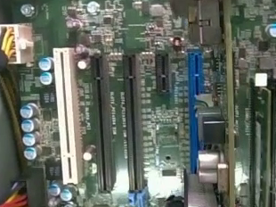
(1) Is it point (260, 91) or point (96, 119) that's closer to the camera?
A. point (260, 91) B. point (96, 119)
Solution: A. point (260, 91)
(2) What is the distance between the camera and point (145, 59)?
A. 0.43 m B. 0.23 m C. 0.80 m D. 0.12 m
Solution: B. 0.23 m
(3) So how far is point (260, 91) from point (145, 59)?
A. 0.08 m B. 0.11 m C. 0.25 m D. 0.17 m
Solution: A. 0.08 m
